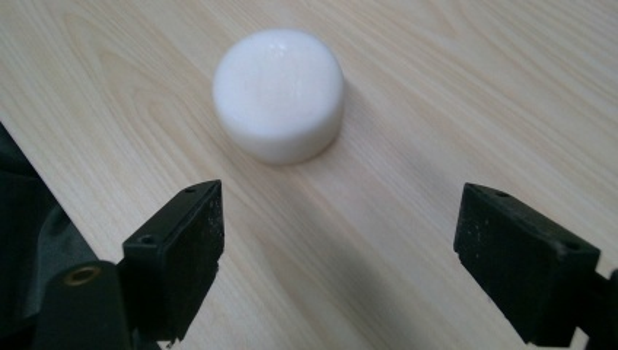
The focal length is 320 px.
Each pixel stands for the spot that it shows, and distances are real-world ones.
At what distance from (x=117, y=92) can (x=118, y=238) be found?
88 mm

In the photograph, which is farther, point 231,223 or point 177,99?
point 177,99

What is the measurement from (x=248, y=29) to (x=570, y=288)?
202 mm

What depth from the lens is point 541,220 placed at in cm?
7.2

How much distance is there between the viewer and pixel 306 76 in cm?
14.8

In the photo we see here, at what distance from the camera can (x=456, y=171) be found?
173 millimetres

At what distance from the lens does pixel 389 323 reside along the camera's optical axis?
0.15 m

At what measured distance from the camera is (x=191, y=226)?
0.248ft

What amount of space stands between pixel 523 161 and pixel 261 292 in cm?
15.7

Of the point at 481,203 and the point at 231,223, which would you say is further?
the point at 231,223

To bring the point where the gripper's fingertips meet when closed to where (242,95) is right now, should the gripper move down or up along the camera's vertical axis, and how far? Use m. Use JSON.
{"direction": "up", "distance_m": 0.043}

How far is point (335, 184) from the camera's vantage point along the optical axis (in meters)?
0.17

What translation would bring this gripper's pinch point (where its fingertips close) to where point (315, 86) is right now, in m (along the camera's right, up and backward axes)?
(-0.006, 0.047, -0.034)

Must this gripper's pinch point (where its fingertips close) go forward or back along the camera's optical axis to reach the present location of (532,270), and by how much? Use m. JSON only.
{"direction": "back", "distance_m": 0.045}

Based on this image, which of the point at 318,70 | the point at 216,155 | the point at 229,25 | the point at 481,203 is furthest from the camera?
the point at 229,25

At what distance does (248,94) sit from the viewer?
0.15 metres

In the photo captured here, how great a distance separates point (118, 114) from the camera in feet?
0.61

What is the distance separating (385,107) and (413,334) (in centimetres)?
12.0

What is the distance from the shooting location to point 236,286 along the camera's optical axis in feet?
0.52

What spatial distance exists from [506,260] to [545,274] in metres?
0.01

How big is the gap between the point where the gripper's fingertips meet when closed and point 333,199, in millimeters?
58

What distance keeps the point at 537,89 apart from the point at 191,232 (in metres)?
0.21

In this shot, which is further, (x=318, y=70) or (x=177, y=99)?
(x=177, y=99)

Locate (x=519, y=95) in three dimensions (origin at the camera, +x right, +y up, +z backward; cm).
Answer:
(12.4, 4.7, -18.5)

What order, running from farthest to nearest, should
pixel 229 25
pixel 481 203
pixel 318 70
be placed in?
1. pixel 229 25
2. pixel 318 70
3. pixel 481 203

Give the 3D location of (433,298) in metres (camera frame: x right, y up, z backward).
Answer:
(0.061, -0.061, -0.155)

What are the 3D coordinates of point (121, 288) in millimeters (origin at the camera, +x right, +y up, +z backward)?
(-36, -22, -60)
